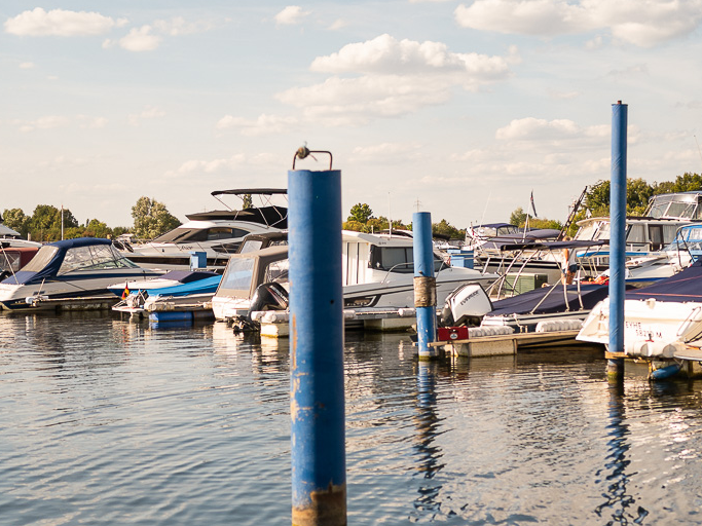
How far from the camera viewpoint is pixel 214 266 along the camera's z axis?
46065mm

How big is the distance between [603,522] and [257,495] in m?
3.12

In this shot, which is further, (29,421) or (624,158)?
(624,158)

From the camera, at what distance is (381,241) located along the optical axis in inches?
1133

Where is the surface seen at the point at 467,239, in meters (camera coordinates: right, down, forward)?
(6.17, -1.23, 57.80)

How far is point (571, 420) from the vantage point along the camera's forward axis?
14.3 meters

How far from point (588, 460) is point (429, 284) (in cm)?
902

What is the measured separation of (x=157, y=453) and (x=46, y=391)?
19.5ft

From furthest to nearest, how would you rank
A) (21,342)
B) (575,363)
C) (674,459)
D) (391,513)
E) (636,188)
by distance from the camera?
(636,188), (21,342), (575,363), (674,459), (391,513)

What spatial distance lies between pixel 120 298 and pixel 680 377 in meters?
23.4

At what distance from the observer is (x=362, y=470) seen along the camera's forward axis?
1129 cm

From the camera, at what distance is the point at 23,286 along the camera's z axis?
36.7 meters

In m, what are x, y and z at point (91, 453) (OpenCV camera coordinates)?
(-2.98, 2.19, 12.10)

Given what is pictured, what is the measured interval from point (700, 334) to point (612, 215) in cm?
234

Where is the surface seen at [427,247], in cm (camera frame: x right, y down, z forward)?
(144, -30, 2064)

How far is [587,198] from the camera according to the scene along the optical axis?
122 ft

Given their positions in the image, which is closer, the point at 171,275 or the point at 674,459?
the point at 674,459

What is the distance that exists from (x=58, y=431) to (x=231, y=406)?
2.94 metres

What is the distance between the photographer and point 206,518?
9149mm

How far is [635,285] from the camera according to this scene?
72.0 ft

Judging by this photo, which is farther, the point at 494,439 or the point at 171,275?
the point at 171,275

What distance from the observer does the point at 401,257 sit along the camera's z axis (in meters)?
28.8

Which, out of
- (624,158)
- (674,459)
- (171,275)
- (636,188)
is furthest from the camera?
(636,188)
